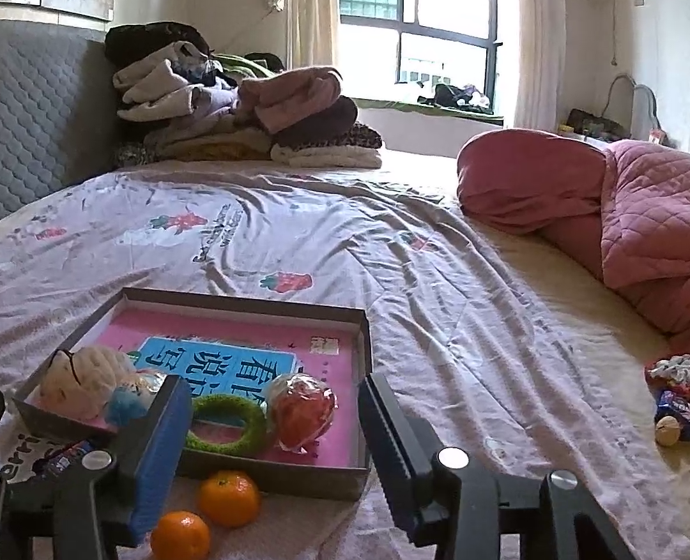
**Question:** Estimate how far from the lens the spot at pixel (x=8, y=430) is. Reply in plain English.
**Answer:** The estimated depth of the spot at pixel (x=8, y=430) from the camera is 23.7 cm.

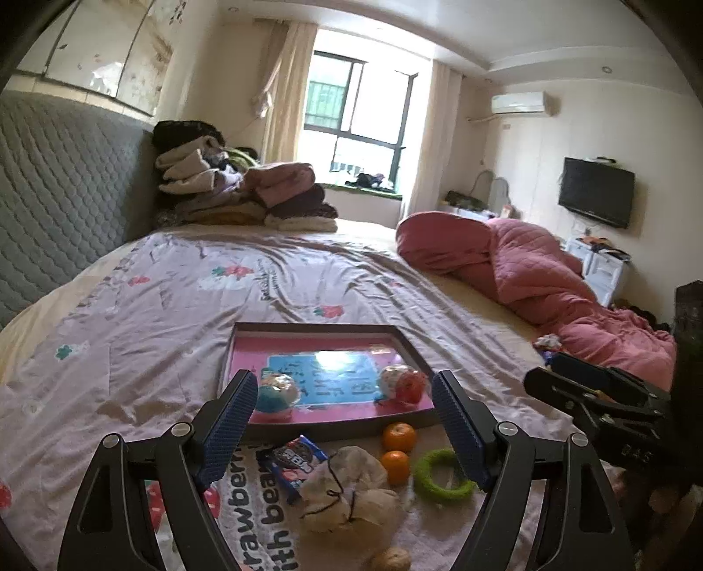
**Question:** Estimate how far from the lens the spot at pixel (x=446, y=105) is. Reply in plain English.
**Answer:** The estimated depth of the spot at pixel (x=446, y=105) from the camera is 252.8 cm.

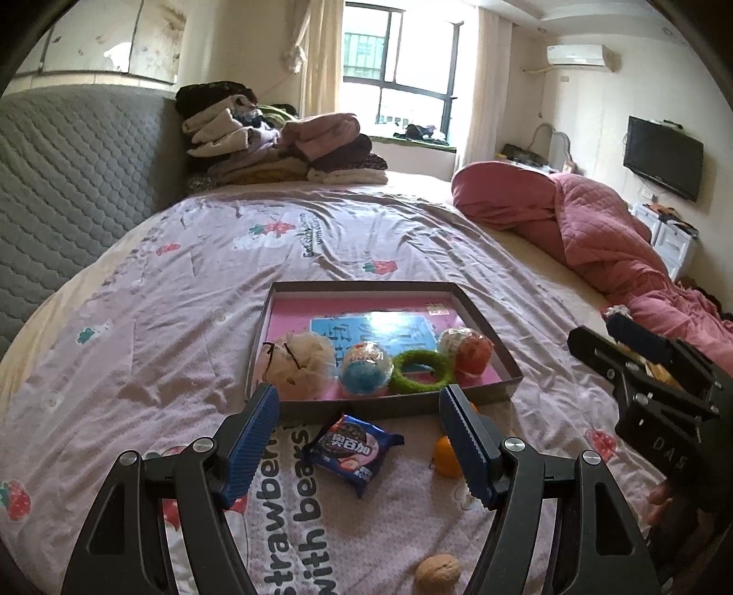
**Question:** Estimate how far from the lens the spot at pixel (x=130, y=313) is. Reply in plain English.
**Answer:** The estimated depth of the spot at pixel (x=130, y=313) from the camera is 35.0 cm.

